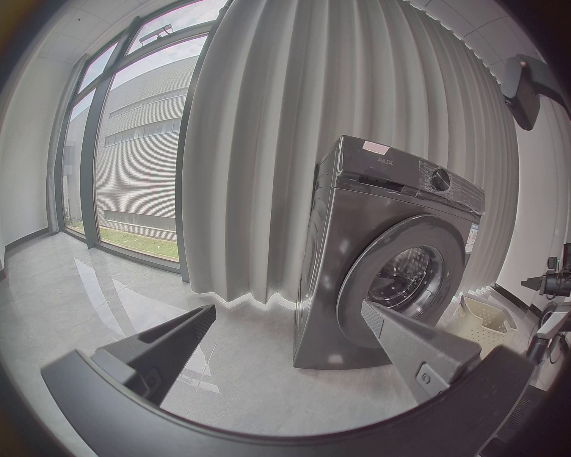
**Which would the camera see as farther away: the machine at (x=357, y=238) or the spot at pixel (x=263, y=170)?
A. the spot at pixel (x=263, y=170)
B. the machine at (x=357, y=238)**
A

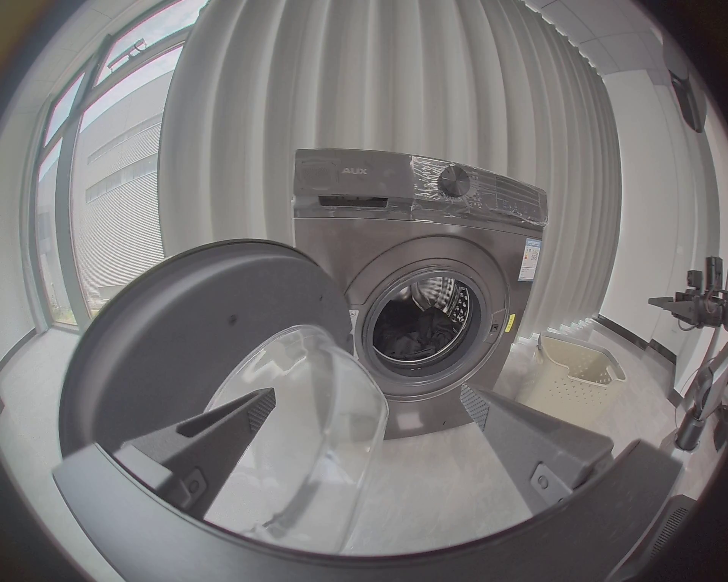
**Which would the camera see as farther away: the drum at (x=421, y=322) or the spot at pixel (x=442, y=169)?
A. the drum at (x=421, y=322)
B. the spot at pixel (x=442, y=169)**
A

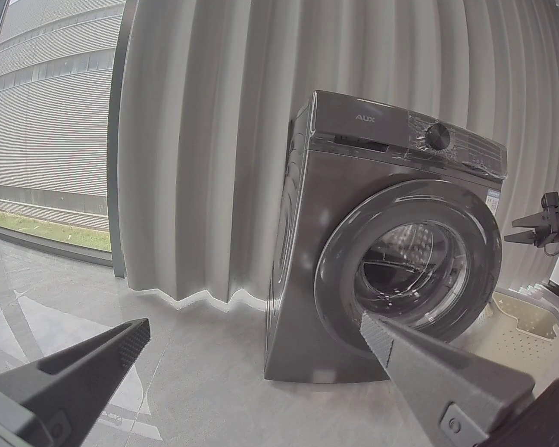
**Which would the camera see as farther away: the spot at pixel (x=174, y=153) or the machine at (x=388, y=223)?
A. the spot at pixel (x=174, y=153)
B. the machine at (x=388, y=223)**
A

